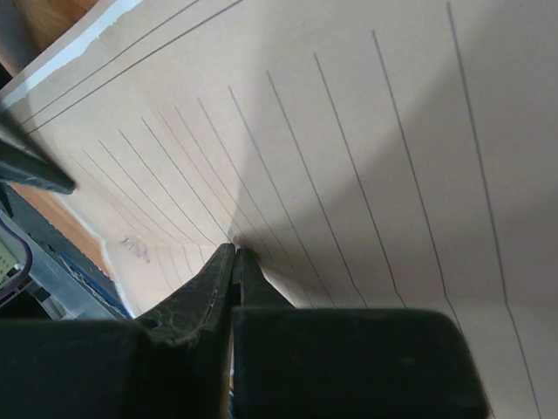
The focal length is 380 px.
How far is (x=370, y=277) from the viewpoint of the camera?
11.8 cm

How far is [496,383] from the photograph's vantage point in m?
0.118

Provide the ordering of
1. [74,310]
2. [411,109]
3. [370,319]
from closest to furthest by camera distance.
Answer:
[370,319], [411,109], [74,310]

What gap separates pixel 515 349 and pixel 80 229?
290 mm

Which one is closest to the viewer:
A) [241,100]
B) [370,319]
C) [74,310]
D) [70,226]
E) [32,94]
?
[370,319]

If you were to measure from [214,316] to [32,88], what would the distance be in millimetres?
121

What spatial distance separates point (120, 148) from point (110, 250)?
101mm

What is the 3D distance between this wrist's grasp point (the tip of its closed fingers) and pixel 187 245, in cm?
3.8

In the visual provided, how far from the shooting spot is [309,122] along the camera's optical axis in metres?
0.092

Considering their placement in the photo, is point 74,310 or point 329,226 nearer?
point 329,226

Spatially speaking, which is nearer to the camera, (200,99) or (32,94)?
(200,99)

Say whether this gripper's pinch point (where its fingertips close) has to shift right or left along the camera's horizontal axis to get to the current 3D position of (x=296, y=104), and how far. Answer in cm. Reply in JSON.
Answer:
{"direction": "right", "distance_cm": 2.1}

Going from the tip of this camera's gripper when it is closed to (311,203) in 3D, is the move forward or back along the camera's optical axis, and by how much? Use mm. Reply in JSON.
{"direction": "back", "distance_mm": 38}

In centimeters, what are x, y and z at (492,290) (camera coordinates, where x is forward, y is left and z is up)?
(9.7, -5.3, -2.0)

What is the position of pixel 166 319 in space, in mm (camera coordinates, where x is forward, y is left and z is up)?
(78, 24, -23)

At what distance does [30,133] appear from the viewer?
158 mm

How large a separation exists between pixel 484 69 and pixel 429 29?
0.038 feet

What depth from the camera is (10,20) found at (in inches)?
5.71

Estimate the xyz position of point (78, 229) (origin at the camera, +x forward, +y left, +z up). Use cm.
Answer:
(29.4, 16.4, -1.6)

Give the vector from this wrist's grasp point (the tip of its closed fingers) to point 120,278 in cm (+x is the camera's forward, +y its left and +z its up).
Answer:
(7.5, 8.0, -2.5)

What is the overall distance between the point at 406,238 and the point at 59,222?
12.36 inches

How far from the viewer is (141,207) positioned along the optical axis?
0.170 m

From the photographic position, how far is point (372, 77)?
77 mm

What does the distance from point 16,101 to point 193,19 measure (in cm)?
10.3

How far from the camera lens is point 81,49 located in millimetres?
114

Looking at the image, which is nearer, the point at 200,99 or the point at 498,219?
the point at 498,219

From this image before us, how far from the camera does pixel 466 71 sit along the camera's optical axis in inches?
2.67
